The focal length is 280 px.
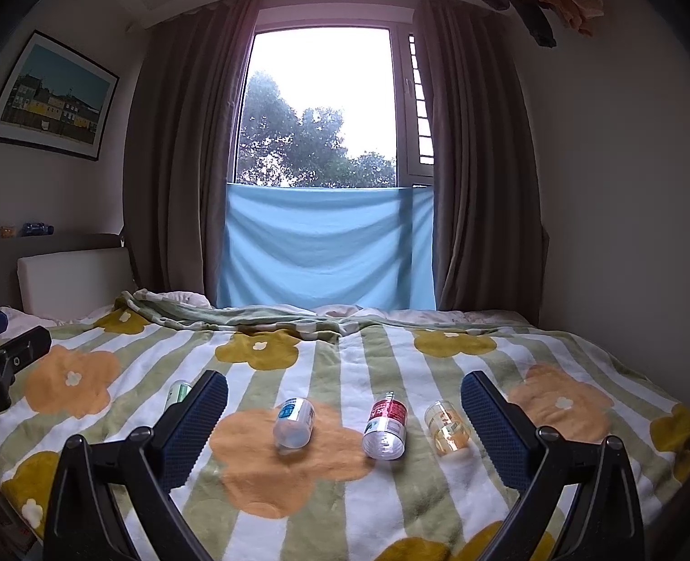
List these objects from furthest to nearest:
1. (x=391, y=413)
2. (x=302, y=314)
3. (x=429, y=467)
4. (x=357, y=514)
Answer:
(x=302, y=314)
(x=391, y=413)
(x=429, y=467)
(x=357, y=514)

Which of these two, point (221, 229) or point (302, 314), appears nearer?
point (302, 314)

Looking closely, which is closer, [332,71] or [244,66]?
[244,66]

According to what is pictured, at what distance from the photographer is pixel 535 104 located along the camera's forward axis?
96.9 centimetres

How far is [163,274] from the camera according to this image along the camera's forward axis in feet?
3.716

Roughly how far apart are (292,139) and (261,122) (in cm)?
21.3

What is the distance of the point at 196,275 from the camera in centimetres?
114.6

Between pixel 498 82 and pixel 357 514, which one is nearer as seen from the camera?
pixel 357 514

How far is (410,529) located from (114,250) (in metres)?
1.453

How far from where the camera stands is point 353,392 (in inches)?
22.16

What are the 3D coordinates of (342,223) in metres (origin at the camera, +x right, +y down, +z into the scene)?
(-0.010, -0.276, 1.340)

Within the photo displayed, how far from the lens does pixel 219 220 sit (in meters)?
1.191

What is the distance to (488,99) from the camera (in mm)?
1060

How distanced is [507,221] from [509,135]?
1.487 ft

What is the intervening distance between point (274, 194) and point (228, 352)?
0.864 metres

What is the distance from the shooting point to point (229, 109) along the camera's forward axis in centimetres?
107.5

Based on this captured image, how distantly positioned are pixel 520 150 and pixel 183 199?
1.636 meters

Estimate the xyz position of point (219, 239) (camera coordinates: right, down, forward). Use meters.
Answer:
(-0.592, -0.198, 1.215)

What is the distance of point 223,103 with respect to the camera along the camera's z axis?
1.050m

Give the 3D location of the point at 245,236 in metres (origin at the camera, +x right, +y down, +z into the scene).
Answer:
(-0.496, -0.221, 1.324)

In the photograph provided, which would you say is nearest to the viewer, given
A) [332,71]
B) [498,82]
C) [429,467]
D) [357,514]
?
[357,514]

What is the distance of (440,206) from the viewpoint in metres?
1.184

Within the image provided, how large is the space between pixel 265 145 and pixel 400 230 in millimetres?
832
